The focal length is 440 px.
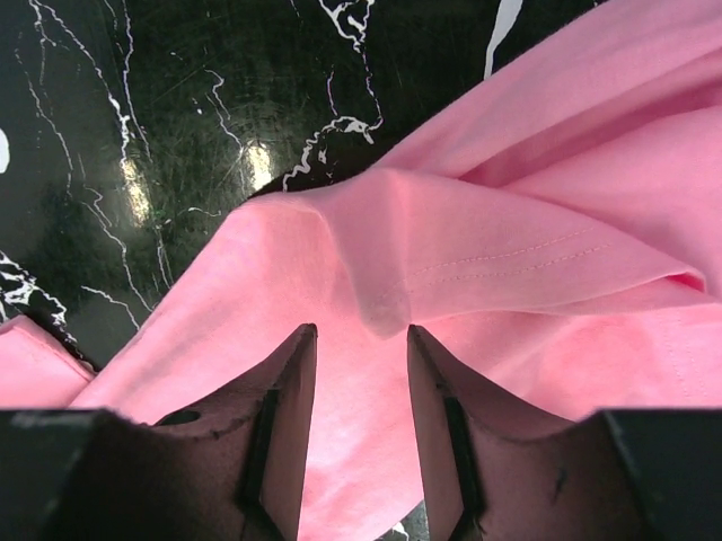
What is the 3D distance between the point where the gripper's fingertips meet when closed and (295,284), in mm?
35

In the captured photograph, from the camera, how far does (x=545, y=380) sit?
0.578ft

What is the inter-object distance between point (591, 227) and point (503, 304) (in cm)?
3.6

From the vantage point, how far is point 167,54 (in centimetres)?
14.6

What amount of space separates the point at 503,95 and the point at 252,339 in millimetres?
128

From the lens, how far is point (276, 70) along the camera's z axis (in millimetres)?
144

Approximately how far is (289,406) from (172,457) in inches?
2.00

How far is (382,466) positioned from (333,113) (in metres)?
0.14

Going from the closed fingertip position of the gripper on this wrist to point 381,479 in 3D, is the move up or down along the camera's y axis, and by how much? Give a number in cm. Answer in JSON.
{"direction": "down", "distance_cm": 6.7}

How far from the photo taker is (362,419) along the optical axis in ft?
0.60

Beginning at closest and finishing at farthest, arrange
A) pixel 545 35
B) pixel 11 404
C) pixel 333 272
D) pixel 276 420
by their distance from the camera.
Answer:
pixel 276 420, pixel 545 35, pixel 333 272, pixel 11 404

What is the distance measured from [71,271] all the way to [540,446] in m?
0.21

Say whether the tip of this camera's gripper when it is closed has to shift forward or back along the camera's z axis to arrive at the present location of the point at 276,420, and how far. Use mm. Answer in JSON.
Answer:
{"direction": "back", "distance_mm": 68}

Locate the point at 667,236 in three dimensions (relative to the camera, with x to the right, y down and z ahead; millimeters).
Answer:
(96, -13, 139)

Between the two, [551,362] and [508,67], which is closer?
[508,67]

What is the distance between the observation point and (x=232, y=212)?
0.16m

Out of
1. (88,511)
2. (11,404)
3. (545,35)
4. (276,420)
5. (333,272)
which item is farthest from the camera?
(11,404)

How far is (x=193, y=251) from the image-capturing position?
180mm

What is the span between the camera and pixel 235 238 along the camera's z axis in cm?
16.2

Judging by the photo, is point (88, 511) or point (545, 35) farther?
point (545, 35)

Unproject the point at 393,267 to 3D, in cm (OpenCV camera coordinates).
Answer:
(0.9, -0.3, 15.0)

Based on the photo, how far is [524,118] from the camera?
12.7 centimetres

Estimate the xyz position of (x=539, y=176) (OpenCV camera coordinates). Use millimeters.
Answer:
(55, -31, 139)

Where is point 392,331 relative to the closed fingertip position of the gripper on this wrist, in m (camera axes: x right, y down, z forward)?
(0.011, 0.001, 0.009)

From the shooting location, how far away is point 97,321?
20.3 centimetres

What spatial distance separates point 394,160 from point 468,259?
4.1cm
